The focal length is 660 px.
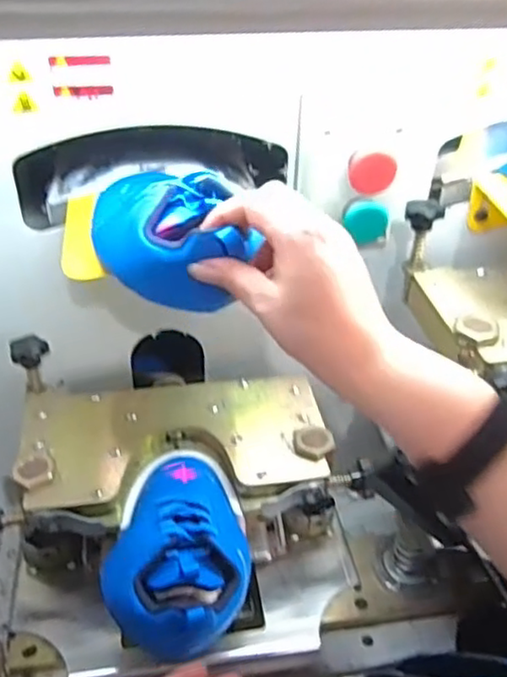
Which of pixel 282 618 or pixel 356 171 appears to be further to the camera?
pixel 282 618

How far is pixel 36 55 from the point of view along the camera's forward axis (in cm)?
50.6

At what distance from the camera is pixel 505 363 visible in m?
0.529

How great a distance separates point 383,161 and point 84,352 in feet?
1.179

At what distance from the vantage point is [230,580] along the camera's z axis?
0.485m

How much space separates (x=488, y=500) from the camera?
0.350 metres

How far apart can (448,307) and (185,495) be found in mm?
282

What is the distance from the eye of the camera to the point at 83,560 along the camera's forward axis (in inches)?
23.31

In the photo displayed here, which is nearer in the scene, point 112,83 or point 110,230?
point 110,230

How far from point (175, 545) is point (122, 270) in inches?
8.15

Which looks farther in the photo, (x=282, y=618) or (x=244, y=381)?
(x=244, y=381)

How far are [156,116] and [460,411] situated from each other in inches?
14.06

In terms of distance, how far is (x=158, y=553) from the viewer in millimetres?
476

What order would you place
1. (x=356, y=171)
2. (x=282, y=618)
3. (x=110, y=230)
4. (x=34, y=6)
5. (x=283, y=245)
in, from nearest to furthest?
(x=34, y=6)
(x=283, y=245)
(x=110, y=230)
(x=356, y=171)
(x=282, y=618)

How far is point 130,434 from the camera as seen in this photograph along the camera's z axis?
614mm

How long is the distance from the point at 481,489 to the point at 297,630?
0.952 ft

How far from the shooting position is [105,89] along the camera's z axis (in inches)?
20.81

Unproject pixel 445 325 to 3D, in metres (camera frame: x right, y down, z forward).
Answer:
(0.165, -0.011, 0.567)

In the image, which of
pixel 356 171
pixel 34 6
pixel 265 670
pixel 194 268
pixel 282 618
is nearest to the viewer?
pixel 34 6

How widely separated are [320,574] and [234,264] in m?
0.347

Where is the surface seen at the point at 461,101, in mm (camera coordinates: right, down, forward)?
(185, -210, 593)

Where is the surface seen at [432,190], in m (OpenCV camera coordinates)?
(0.177, -0.146, 0.656)

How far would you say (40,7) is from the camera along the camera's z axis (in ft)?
0.894
